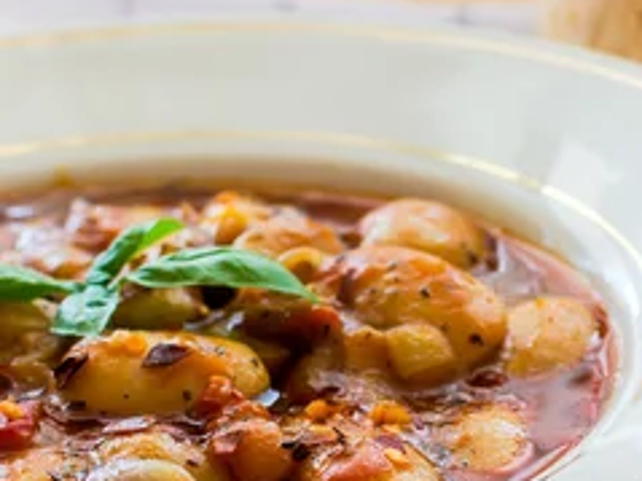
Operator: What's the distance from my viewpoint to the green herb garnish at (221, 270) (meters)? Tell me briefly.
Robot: The estimated depth of the green herb garnish at (221, 270) from the camera is 0.587 m.
